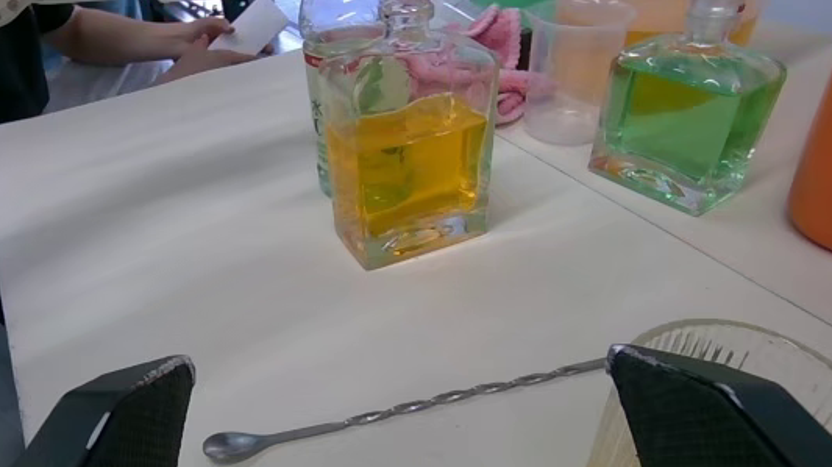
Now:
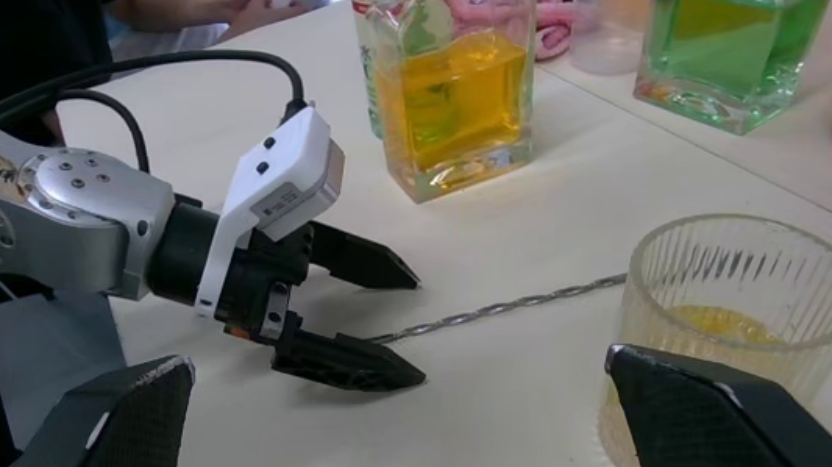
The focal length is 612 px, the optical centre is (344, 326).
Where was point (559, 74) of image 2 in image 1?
[512, 140]
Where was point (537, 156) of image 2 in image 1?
[494, 226]
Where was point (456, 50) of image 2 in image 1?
[413, 112]
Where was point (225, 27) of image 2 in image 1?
[171, 64]
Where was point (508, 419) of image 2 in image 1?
out of view
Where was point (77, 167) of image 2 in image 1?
moved
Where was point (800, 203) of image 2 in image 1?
[759, 291]
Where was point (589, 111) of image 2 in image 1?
[544, 181]
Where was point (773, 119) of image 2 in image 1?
[726, 202]
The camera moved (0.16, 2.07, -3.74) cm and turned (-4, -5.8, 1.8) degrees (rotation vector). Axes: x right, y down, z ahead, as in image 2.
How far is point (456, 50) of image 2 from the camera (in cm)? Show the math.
Same point in image 1: (413, 112)
Lens distortion: small
Corrected for the turn = (413, 112) rotated by (4, 5.8, -1.8) degrees = (472, 56)
Parallax in x = 472 - 456 = 16 px
Pixels from centre = 472 - 344 = 128 px
Depth = (focal length * move right - pixels from centre * move ahead) / parallax = (612 * 0.16 - 128 * (-3.74)) / 16 = (97.92 - (-478.72)) / 16 = 576.64 / 16 = 36.0 cm
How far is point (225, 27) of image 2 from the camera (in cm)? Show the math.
Same point in image 1: (171, 64)
Lens distortion: small
Corrected for the turn = (171, 64) rotated by (4, 5.8, -1.8) degrees = (223, 24)
Parallax in y = 24 - 27 = -3 px, too small to triangulate
Depth: about 102.6 cm
